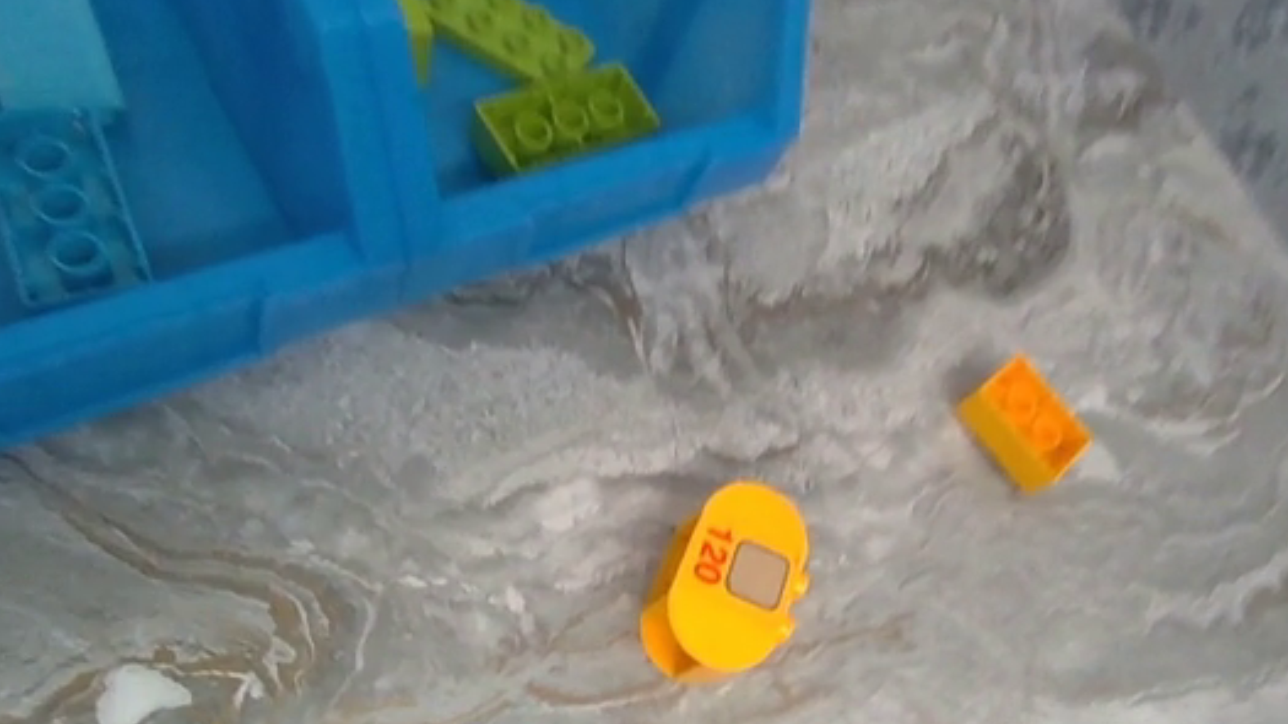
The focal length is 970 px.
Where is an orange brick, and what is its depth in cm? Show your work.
Position in the image: (1024, 420)
Endpoints: (986, 382), (1064, 473)
Span in the image = sqrt((1064 - 986)**2 + (473 - 382)**2) = 120 px
True span ~ 4.9 cm
Depth = focal length * true span / span in the image = 970 * 4.9 / 120 = 39.6 cm
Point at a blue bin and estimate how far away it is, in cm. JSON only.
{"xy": [670, 170], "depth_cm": 32.8}
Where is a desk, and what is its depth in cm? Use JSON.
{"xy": [938, 160], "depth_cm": 46.1}
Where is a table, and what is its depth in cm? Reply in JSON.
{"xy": [938, 676], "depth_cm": 35.6}
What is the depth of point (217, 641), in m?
0.271
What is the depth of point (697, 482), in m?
0.347
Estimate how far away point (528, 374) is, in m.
0.338
